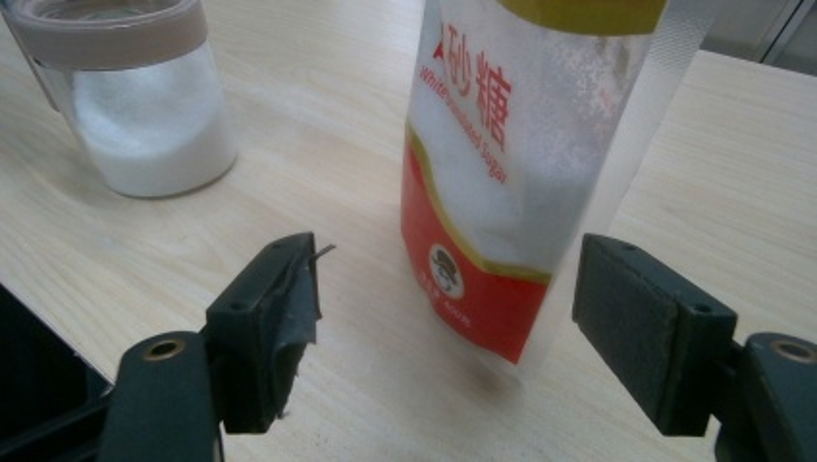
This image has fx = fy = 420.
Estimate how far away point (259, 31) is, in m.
0.43
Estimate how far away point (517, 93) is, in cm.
10.5
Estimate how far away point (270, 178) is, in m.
0.26
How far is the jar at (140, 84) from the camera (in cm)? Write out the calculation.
Physical size ≈ 8.3 cm
Endpoints: (52, 106), (215, 66)
Size in the image = √((215 − 52)² + (106 − 66)²) = 168 px
Depth = focal length × physical size ÷ size in the image = 420 × 8.3 ÷ 168 = 20.8 cm
